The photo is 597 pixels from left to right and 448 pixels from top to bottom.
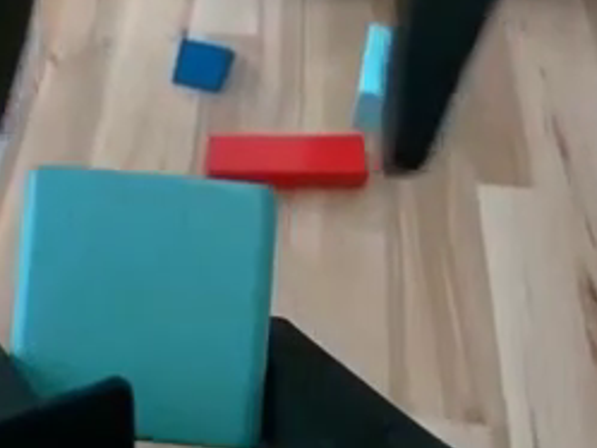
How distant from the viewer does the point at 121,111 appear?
0.467 metres

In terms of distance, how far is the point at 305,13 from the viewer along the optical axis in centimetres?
53.5

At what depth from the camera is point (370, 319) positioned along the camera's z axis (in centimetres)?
40.2

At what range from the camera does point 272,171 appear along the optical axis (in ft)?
1.427

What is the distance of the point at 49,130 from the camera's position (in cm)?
45.3

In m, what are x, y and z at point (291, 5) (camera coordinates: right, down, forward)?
(-0.007, -0.149, 0.537)

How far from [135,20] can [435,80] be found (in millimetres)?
451

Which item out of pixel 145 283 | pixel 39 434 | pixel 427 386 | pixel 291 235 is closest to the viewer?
pixel 39 434

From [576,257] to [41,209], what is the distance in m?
0.391

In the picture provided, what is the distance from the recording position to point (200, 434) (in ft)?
0.293

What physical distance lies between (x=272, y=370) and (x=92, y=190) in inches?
1.20

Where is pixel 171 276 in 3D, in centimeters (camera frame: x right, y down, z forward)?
(-1.5, 0.6, 9.0)

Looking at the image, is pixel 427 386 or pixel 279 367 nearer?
pixel 279 367

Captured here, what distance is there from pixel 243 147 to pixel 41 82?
14.4 centimetres

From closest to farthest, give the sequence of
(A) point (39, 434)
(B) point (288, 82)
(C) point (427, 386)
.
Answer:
(A) point (39, 434), (C) point (427, 386), (B) point (288, 82)

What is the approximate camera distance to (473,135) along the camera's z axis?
0.483 metres

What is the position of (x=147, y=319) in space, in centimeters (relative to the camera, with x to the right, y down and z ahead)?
(-1.8, 1.1, 8.9)

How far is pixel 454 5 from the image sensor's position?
3.82 inches

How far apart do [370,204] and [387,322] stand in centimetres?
7.3

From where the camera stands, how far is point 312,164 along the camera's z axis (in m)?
0.440

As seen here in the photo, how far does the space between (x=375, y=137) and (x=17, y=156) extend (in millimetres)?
212

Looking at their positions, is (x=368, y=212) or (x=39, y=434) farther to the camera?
(x=368, y=212)
